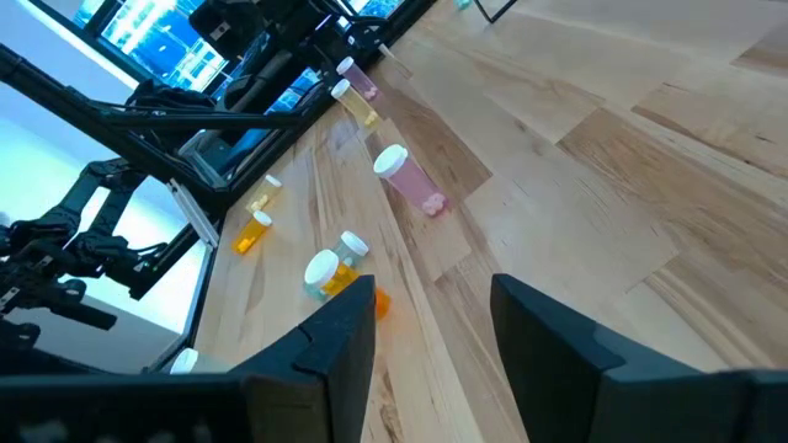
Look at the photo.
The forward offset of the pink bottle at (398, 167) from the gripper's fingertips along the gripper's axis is 184 millimetres.
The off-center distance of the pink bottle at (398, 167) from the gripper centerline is 14 millimetres left.
